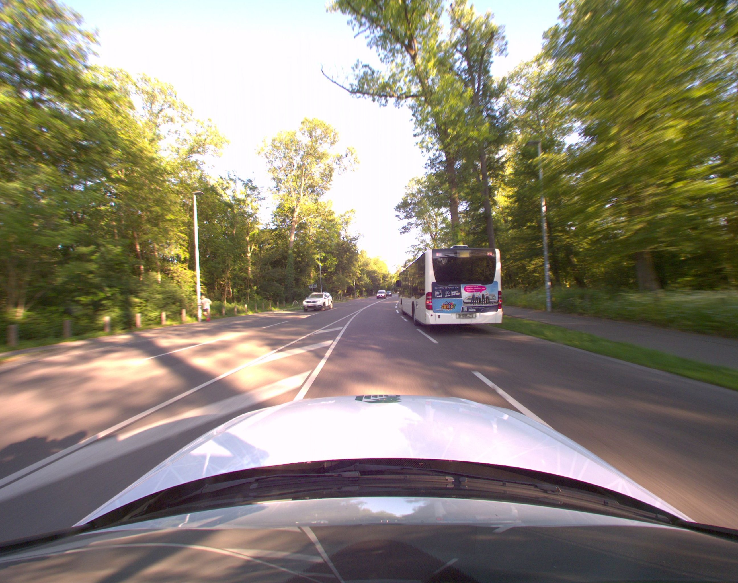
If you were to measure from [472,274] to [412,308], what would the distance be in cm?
466

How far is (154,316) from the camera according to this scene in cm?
1636

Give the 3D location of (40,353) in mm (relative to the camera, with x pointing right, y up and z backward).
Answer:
(-10374, -1958, -8581)

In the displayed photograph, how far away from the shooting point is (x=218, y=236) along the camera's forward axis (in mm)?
34444

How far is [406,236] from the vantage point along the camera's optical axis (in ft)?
228

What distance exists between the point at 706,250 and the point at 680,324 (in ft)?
31.3

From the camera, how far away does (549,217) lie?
1132 cm

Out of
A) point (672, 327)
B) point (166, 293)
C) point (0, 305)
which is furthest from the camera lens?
point (166, 293)

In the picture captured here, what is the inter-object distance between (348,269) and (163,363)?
59999 millimetres

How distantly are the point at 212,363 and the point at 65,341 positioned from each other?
10.3 meters

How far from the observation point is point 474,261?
331 inches

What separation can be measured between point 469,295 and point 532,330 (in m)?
2.84

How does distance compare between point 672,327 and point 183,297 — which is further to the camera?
point 183,297

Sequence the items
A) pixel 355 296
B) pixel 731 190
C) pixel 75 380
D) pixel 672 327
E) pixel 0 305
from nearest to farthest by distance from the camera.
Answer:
pixel 75 380
pixel 672 327
pixel 731 190
pixel 0 305
pixel 355 296

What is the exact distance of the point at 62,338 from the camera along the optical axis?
1241cm

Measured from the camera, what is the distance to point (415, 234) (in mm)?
64255

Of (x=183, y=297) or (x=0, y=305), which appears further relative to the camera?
(x=183, y=297)

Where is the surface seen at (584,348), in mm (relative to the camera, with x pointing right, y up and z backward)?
(5070, -1381, -6654)

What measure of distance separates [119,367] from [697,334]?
14.1 metres

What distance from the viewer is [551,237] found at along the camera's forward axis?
21.2 m

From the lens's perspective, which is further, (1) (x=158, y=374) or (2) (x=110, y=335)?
(2) (x=110, y=335)

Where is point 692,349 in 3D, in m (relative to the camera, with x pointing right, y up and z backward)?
(6.85, -1.26, -5.93)

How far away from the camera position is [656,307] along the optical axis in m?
8.52
